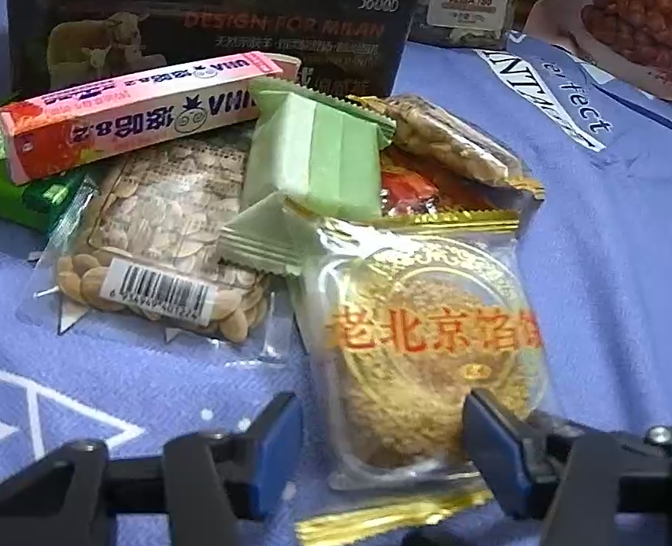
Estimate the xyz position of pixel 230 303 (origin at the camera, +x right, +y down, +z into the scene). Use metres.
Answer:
(-0.034, 0.010, 0.188)

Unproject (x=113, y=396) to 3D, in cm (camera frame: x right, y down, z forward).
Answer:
(-6.7, 3.7, 16.3)

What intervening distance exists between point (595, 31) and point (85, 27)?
422mm

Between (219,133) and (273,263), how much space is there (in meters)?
0.07

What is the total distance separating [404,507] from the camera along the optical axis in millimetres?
143

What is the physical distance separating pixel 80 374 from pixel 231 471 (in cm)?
9.4

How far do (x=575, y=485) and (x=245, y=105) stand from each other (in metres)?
0.20

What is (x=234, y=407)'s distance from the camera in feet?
0.56

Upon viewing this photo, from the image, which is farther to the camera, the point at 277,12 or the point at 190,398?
the point at 277,12

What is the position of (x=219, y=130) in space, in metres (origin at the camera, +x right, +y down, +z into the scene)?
(-0.049, -0.058, 0.235)

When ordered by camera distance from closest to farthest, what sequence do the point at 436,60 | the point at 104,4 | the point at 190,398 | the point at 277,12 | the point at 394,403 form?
1. the point at 394,403
2. the point at 190,398
3. the point at 104,4
4. the point at 277,12
5. the point at 436,60

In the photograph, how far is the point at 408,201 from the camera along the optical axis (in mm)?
244

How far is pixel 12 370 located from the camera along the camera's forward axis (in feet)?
0.52

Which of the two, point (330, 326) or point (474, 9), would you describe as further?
point (474, 9)

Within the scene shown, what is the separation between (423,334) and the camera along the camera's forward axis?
0.17 metres

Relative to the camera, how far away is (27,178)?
7.36 inches

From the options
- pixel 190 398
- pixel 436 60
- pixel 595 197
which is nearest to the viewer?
pixel 190 398

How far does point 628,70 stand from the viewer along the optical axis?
0.45 meters

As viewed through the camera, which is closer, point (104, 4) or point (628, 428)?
point (628, 428)

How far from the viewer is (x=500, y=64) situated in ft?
1.34

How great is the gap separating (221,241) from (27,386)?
79 millimetres

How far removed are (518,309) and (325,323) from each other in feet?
0.20

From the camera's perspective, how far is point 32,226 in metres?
0.19
